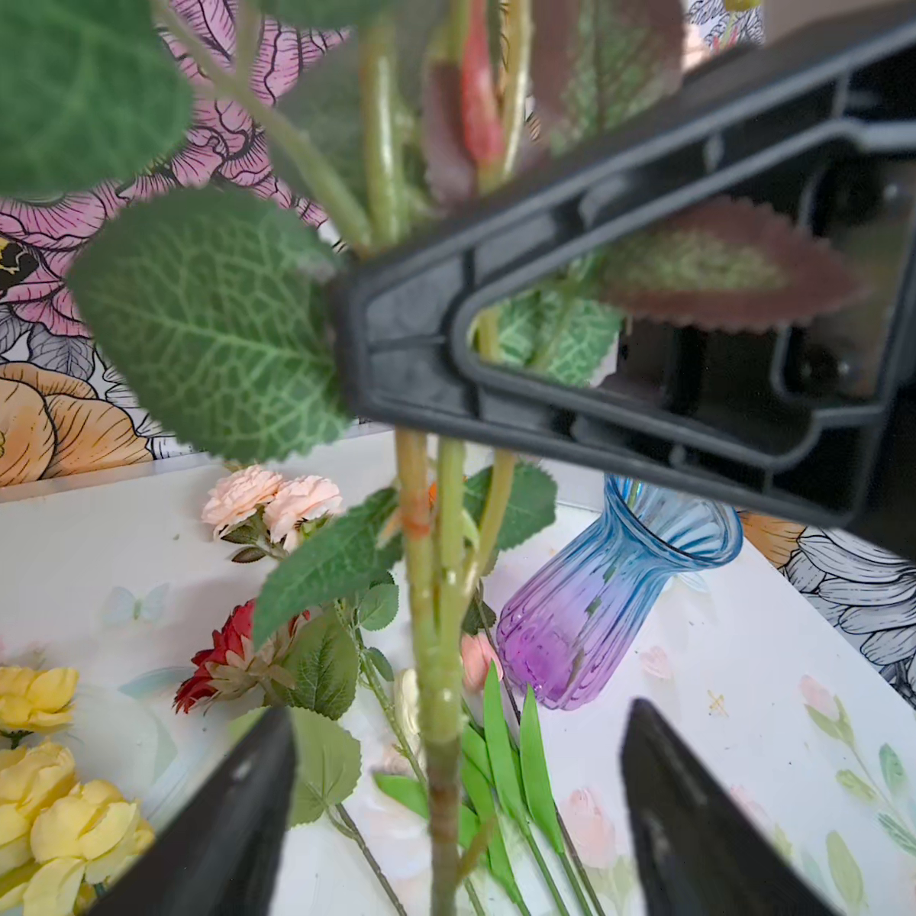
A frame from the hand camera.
To move the view from the vase over to the pale peach-pink flower at pixel (253,485), should the frame pan right or left? Answer in JSON. -> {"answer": "left"}
Starting at the middle of the photo, does the path to the red flower at pixel (233,669) head towards or away from the left border? Answer in JSON. -> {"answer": "towards"}
Would the left-right distance between the pale peach-pink flower at pixel (253,485) and the vase start shrinking if the pale peach-pink flower at pixel (253,485) rolled toward the left of the picture? Answer in JSON. -> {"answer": "no"}
Turning the camera which way, right or left, would succeed in moving the red flower at pixel (233,669) toward the centre of the frame? Answer in JSON. -> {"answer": "left"}
